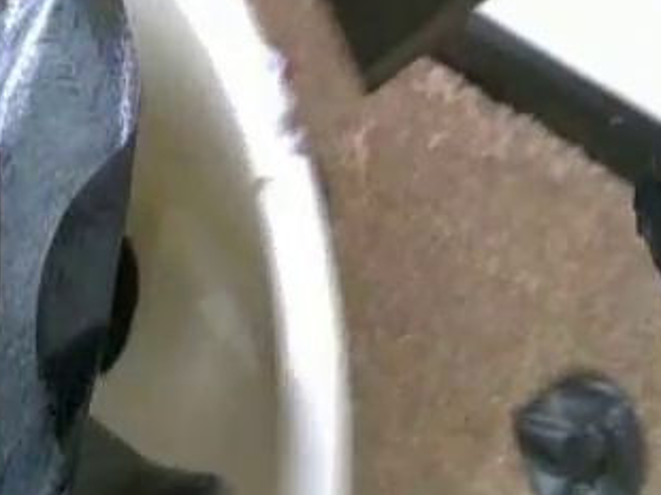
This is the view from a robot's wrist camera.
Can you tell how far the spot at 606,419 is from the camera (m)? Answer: Estimated at 0.395 m.
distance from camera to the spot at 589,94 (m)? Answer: Depth: 0.372 m.
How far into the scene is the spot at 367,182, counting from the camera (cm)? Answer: About 41.9 cm from the camera.
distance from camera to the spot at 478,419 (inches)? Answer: 15.7 in from the camera.
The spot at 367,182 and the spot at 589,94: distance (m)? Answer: They're about 0.127 m apart.
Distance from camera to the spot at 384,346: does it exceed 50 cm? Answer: no
